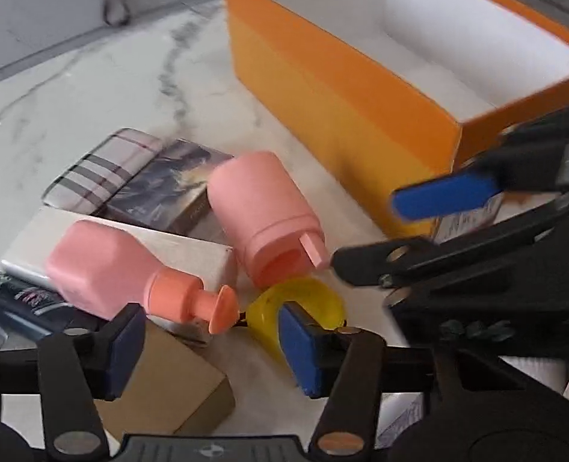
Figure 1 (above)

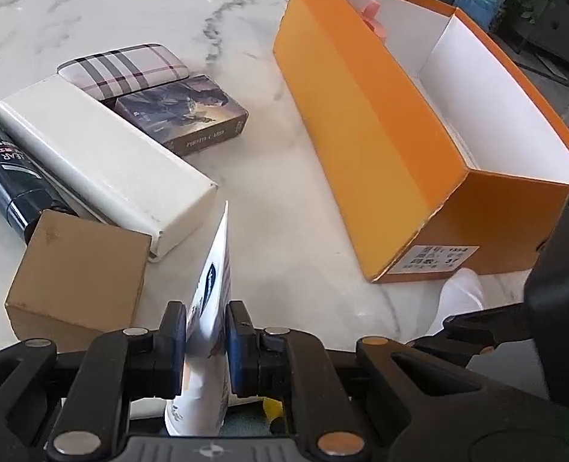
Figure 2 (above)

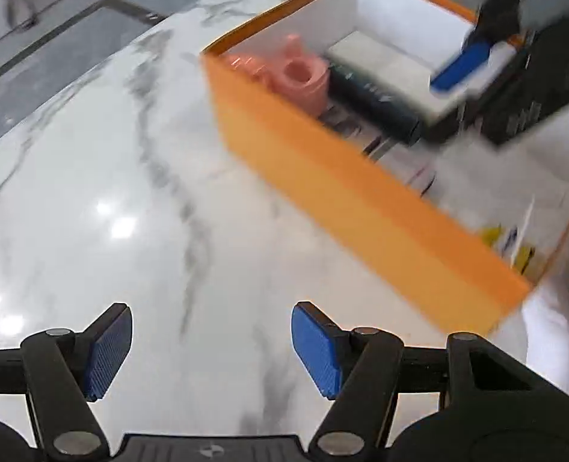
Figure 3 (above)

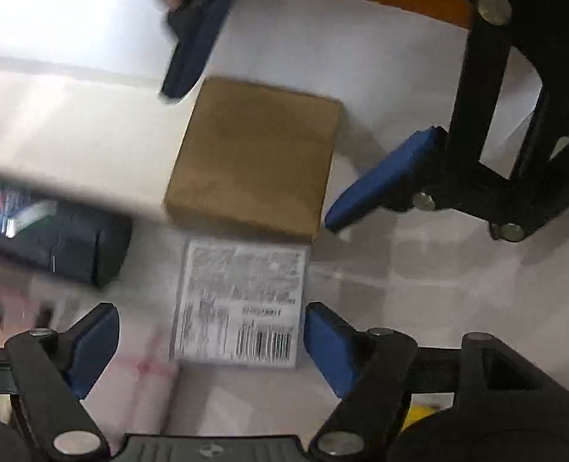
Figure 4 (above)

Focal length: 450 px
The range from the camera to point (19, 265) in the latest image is 174 mm.
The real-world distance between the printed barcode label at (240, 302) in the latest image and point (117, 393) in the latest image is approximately 73 mm.
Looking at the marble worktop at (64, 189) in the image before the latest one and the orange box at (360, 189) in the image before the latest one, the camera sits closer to the orange box.
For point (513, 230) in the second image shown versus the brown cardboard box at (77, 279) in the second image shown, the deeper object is point (513, 230) in the second image shown.
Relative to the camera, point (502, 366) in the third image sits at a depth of 86 mm.
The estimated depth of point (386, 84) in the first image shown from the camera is 250 mm.
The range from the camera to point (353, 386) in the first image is 80 mm.
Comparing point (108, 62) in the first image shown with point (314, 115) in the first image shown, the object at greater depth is point (108, 62) in the first image shown.
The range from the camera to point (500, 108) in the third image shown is 238 mm.
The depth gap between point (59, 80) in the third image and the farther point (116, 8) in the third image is 185 mm.
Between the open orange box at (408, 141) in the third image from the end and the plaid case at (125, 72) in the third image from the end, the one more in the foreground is the open orange box.
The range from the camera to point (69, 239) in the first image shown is 225 mm.
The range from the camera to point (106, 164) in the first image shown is 345 mm.
